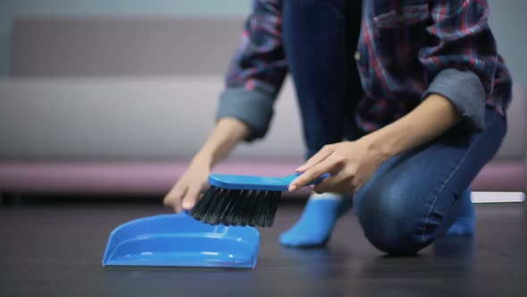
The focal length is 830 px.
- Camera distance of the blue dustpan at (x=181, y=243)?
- It's 122.6 cm away.
